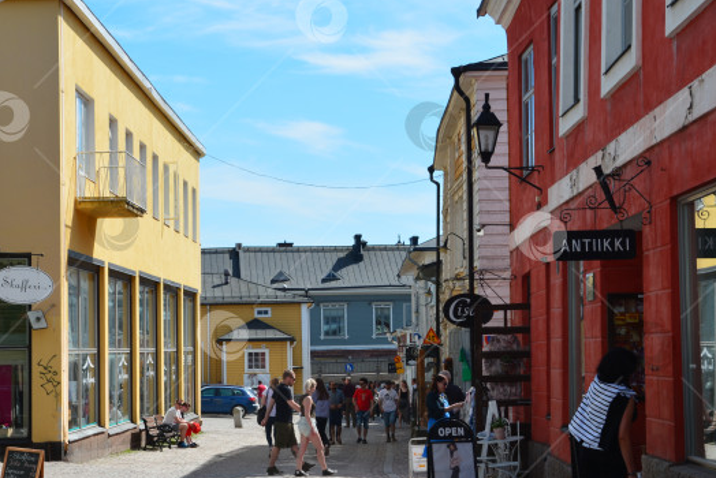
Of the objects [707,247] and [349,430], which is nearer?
[707,247]

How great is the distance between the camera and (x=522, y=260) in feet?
54.8

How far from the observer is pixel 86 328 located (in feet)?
76.0

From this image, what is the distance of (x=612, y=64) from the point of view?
1126cm

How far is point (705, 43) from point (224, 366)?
53.1 m

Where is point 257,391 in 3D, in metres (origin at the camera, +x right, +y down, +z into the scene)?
(-4.49, 6.81, 54.00)

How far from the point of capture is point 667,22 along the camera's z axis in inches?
369

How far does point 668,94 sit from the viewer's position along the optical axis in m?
9.47

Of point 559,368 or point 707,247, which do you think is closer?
point 707,247

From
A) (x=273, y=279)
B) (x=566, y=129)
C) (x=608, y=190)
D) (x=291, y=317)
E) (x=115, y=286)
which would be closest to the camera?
(x=608, y=190)

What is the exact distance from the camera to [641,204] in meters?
10.2

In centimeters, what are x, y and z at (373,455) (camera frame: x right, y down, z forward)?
(33, 462, 2589)

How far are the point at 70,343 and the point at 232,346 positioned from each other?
3830 centimetres

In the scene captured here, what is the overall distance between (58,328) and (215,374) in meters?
39.6

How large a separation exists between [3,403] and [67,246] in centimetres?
299

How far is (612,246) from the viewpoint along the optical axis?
411 inches

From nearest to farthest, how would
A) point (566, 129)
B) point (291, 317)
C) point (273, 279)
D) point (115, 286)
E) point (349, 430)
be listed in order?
point (566, 129) < point (115, 286) < point (349, 430) < point (291, 317) < point (273, 279)

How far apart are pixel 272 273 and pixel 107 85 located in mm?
51202

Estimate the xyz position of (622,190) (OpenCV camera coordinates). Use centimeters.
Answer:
(233, -43, 1085)

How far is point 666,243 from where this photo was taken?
9443mm

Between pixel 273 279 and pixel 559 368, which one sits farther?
pixel 273 279

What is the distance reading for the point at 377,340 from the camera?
225 feet

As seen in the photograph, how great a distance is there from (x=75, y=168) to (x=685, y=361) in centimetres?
1539
